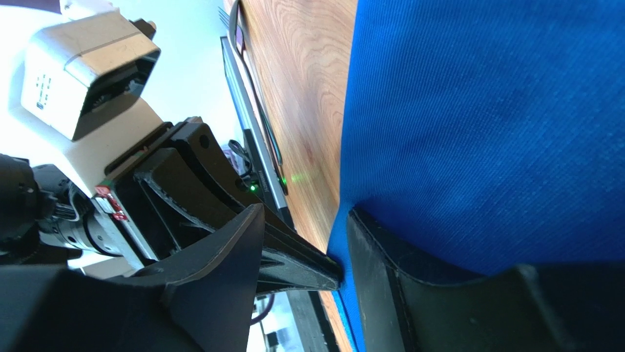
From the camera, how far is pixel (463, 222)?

8.6cm

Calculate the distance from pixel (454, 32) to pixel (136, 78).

13.2cm

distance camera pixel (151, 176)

13.9cm

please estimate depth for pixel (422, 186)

10.0cm

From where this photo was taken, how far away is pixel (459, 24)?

7.3cm

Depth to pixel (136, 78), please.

14.2cm

